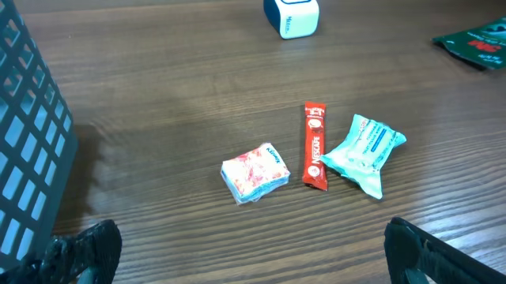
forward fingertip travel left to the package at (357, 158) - 21 centimeters.
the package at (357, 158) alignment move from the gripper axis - 13 centimeters right / 9 centimeters down.
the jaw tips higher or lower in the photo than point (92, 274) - Higher.
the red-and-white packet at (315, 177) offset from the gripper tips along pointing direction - 20 centimeters.
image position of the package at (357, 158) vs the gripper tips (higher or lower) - Higher.
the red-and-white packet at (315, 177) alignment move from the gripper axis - 8 centimeters right / 11 centimeters down.
